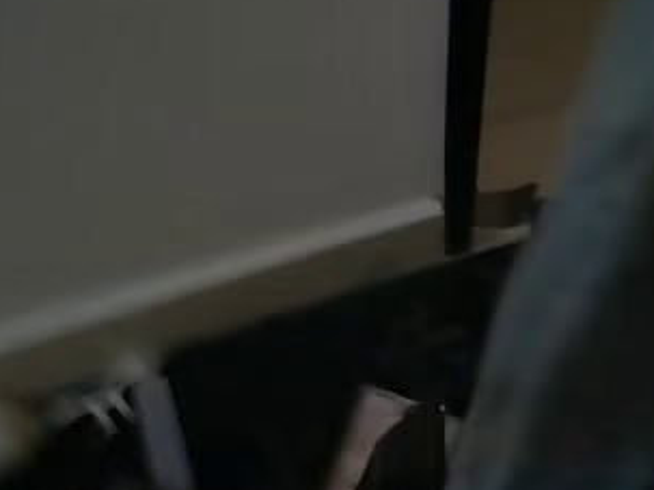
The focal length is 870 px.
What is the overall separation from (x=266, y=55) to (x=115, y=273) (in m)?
0.210

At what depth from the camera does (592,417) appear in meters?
0.059

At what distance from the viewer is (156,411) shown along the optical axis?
69.6 cm

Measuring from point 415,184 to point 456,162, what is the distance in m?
0.038

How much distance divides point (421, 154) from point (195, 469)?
29.8 centimetres

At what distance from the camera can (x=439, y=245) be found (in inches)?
28.67

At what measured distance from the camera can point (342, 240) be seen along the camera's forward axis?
69.7cm

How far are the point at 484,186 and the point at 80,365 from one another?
367 millimetres

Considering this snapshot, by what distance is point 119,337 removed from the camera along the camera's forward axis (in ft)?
2.285

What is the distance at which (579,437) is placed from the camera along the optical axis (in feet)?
0.197

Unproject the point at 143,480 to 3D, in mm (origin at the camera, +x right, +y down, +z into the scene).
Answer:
(-140, 181, 666)

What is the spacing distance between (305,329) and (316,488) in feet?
0.459

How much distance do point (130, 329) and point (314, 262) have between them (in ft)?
0.498

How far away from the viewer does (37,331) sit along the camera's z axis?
0.671m

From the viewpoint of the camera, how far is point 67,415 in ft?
2.281

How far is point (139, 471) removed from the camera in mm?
670

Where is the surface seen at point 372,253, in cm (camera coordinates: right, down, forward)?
(3.8, 0.8, 71.3)

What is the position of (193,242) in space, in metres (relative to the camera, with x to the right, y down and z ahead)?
(-0.098, 0.000, 0.665)
